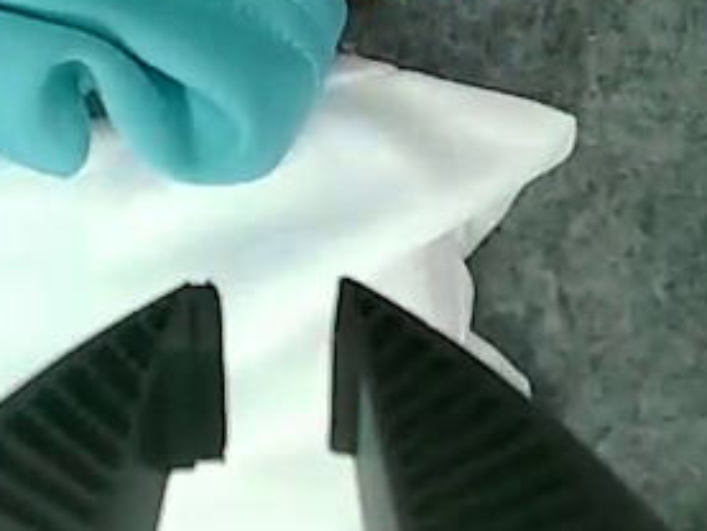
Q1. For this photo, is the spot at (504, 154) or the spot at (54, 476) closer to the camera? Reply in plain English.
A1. The spot at (54, 476), I think.

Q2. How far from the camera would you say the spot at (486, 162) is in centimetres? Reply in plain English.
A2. 18.8 cm from the camera.

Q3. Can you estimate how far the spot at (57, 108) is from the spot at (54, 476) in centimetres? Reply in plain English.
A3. 5.3 cm

